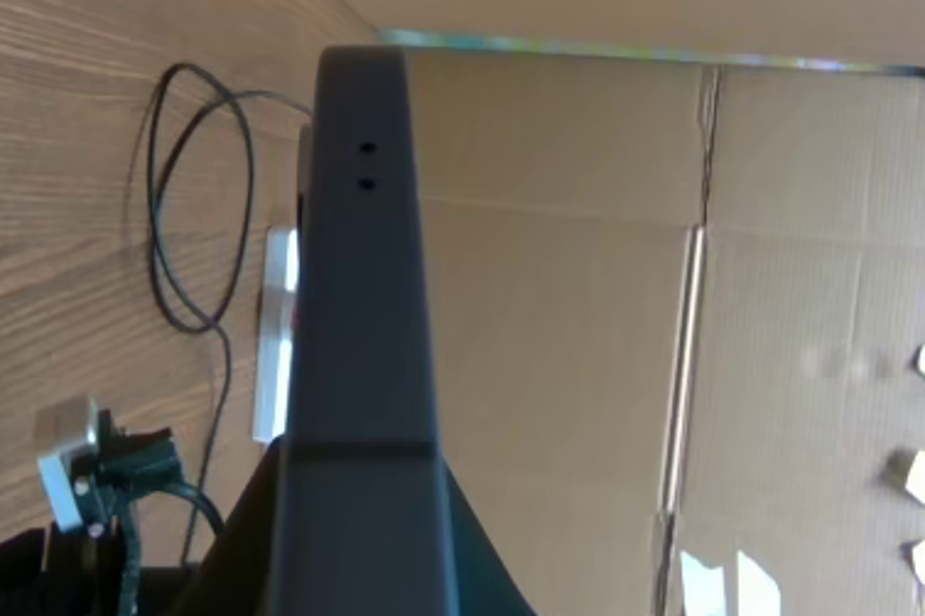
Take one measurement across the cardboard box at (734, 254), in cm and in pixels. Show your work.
True size ≈ 65.2 cm
Endpoints: (720, 563), (743, 70)
Size in the image = √((743 - 720)² + (563 - 70)²) = 494 px
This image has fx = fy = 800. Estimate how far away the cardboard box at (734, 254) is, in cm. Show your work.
Distance from the camera = focal length · true size / size in the image = 800 · 65.2 / 494 = 105.6 cm
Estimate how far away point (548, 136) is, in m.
1.113
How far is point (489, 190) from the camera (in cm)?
112.9
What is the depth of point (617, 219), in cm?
108.8
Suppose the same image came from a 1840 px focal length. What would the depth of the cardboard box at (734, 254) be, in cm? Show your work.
Distance from the camera = focal length · true size / size in the image = 1840 · 65.2 / 494 = 242.9 cm
